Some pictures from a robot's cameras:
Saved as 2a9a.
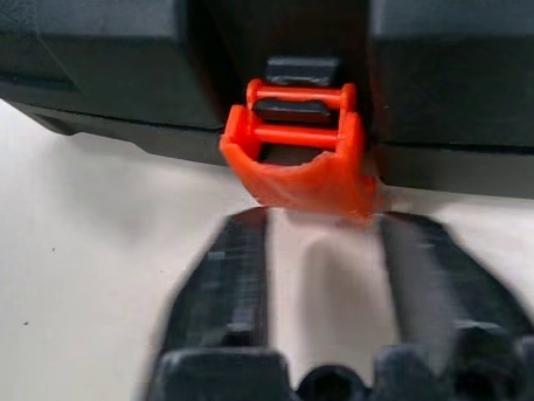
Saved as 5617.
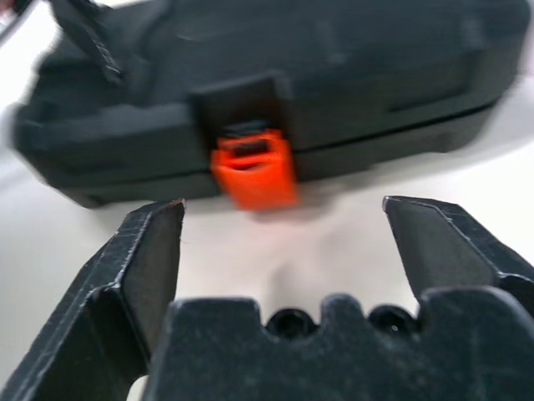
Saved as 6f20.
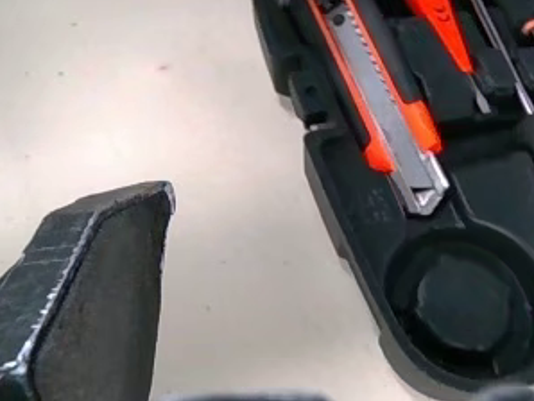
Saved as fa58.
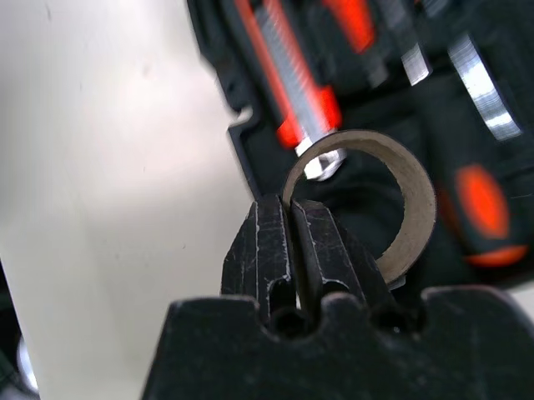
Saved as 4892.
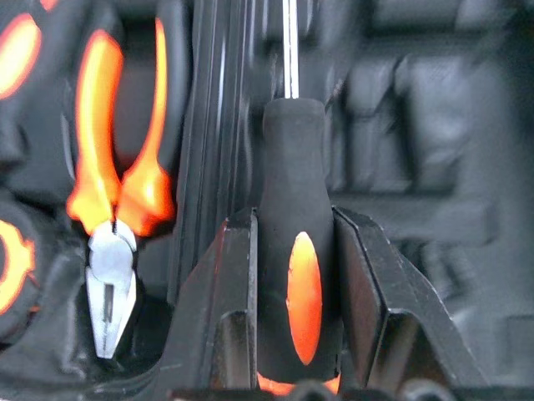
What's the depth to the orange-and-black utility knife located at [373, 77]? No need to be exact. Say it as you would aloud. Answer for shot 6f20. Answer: twenty-seven centimetres
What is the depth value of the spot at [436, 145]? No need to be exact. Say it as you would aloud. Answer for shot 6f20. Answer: twenty-five centimetres
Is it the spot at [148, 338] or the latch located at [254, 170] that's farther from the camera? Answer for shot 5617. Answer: the latch located at [254, 170]
